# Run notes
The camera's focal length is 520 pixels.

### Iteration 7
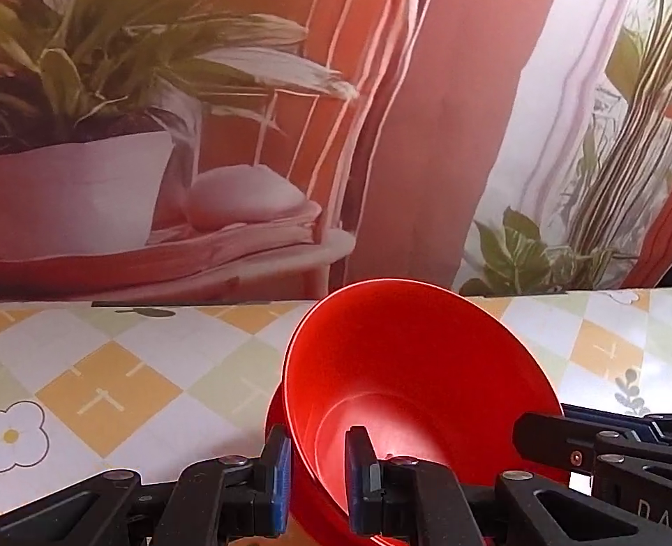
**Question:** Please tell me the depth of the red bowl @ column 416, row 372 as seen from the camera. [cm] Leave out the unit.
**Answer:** 21.4

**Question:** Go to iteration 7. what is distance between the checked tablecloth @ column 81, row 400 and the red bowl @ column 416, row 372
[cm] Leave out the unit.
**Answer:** 16.6


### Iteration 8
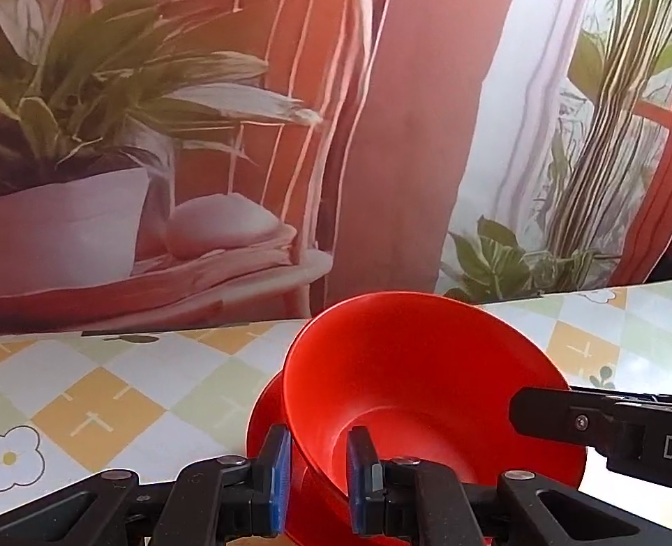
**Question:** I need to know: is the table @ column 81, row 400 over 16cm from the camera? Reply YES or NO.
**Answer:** YES

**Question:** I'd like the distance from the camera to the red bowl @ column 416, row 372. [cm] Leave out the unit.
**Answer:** 21.3

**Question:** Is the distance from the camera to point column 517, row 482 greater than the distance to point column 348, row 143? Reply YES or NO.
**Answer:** NO


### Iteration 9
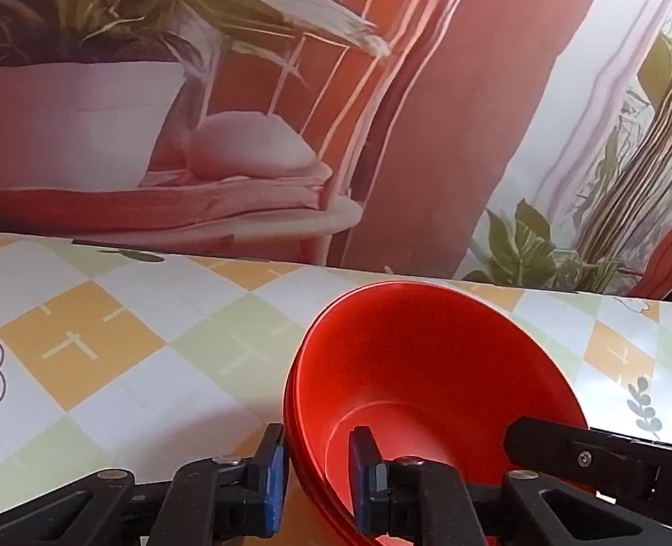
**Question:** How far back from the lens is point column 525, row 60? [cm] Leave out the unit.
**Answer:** 34.2


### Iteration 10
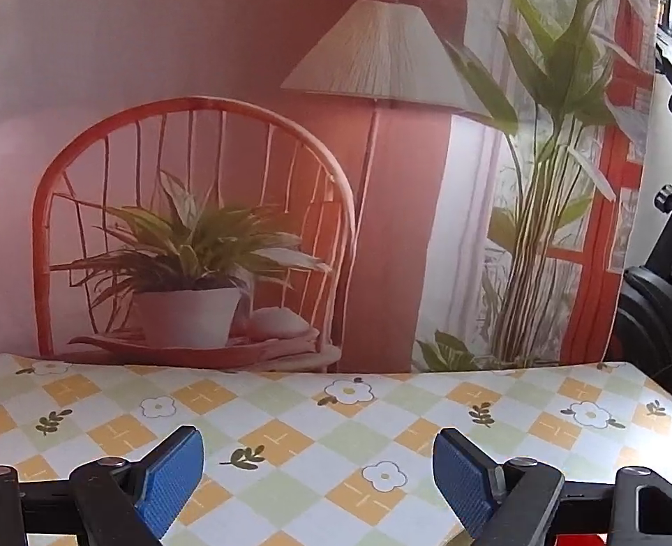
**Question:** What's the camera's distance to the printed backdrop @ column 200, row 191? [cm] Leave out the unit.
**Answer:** 60.6

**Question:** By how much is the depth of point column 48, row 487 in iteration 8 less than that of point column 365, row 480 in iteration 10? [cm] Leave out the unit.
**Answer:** 25.4

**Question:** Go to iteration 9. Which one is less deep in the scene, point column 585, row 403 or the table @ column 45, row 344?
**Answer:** table @ column 45, row 344

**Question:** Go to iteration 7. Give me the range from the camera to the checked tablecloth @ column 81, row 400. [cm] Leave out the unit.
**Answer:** 23.7

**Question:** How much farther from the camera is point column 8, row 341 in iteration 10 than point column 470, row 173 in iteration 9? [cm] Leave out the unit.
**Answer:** 19.7

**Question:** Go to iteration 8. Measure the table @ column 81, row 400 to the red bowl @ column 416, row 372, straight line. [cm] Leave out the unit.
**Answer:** 18.7

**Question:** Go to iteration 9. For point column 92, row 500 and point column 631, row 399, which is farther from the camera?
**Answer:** point column 631, row 399

